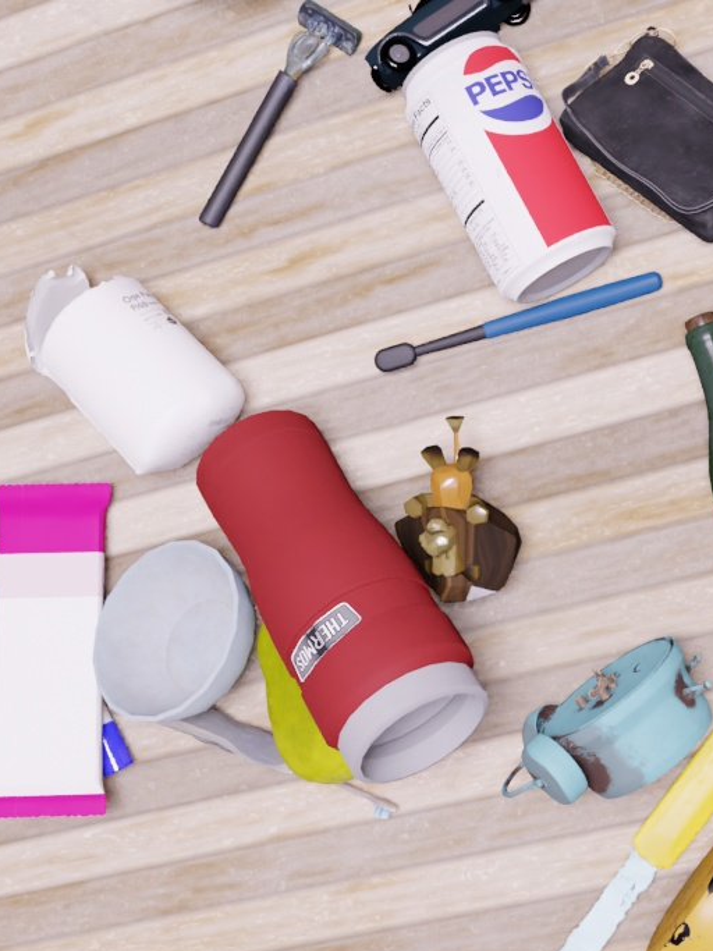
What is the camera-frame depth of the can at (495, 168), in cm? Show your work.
Edge pixels: (442, 47), (570, 286)
Physical span across the view ≈ 14.7 cm
Span in pixels = √((570 - 442)² + (286 - 47)²) = 271 px
Focal length ≈ 1280 px
Depth = focal length · physical span / span in pixels = 1280 · 14.7 / 271 = 69.4 cm
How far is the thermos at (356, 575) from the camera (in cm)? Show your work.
Edge pixels: (244, 418), (434, 763)
Physical span across the view ≈ 20.9 cm
Span in pixels = √((434 - 244)² + (763 - 418)²) = 394 px
Depth = focal length · physical span / span in pixels = 1280 · 20.9 / 394 = 67.9 cm
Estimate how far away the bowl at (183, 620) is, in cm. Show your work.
Edge pixels: (173, 541), (173, 721)
Physical span across the view ≈ 10.3 cm
Span in pixels = 721 - 541 = 180 px
Depth = focal length · physical span / span in pixels = 1280 · 10.3 / 180 = 73.2 cm
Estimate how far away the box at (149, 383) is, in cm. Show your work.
Edge pixels: (40, 278), (207, 446)
Physical span across the view ≈ 13.7 cm
Span in pixels = √((207 - 40)² + (446 - 278)²) = 237 px
Depth = focal length · physical span / span in pixels = 1280 · 13.7 / 237 = 74.0 cm
